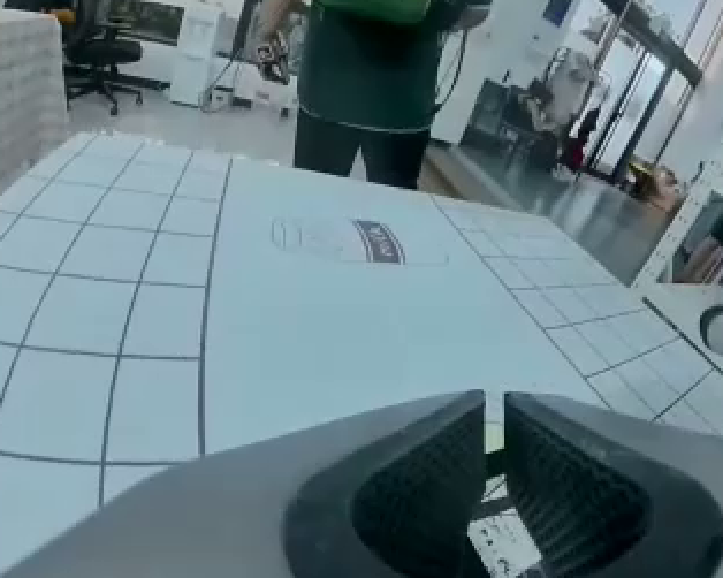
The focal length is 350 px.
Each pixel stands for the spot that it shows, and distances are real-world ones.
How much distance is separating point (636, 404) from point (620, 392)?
20 millimetres

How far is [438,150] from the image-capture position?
3.18 metres

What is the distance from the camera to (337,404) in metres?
0.23

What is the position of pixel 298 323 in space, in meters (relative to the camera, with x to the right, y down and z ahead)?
(-0.048, 0.026, 0.277)

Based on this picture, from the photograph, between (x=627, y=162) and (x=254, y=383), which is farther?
(x=627, y=162)

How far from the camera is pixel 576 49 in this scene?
126.74 inches

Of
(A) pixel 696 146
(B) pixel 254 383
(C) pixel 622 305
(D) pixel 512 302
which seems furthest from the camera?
(A) pixel 696 146

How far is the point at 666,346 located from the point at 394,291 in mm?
380

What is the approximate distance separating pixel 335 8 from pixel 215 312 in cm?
85.8

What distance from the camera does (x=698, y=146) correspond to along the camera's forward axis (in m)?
3.88

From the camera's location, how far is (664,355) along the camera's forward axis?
335 mm

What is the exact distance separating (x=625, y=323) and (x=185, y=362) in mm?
478

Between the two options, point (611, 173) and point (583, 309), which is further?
point (611, 173)

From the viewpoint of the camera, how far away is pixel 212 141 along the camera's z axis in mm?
2498

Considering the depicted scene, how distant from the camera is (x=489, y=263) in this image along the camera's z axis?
16.76 inches

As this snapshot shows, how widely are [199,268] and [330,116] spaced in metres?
0.89

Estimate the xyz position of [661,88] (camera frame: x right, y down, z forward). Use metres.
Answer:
(4.729, -3.262, 3.625)

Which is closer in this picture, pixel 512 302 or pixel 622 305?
pixel 512 302

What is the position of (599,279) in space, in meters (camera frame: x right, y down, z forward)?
(0.376, -0.003, 0.472)

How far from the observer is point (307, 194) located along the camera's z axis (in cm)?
44.7

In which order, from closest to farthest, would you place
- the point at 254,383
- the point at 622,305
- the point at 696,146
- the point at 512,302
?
the point at 254,383
the point at 512,302
the point at 622,305
the point at 696,146

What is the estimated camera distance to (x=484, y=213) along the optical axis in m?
0.56

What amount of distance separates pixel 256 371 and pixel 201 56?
3424 millimetres
